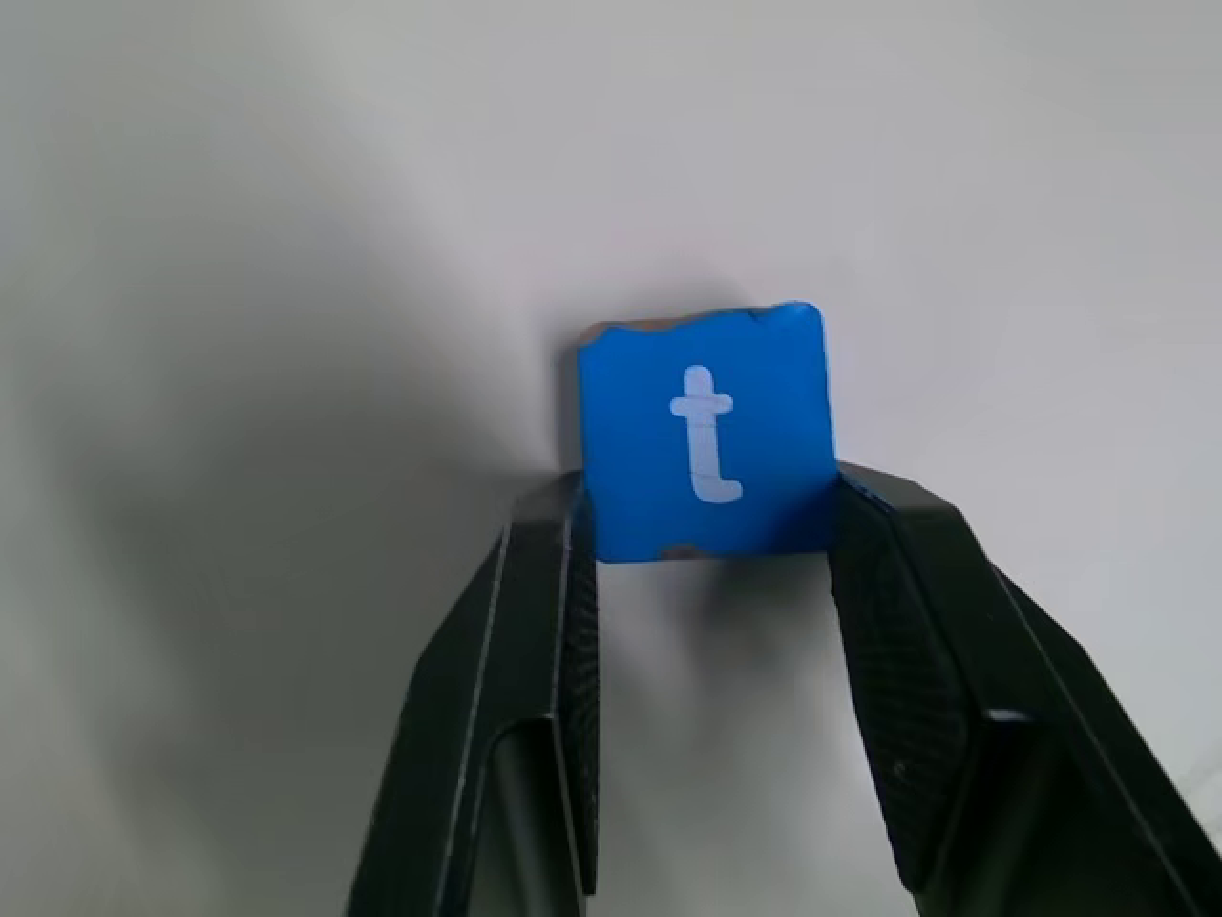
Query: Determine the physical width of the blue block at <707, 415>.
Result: approx. 1.2 inches
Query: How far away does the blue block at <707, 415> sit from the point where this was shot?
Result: approx. 3.7 inches
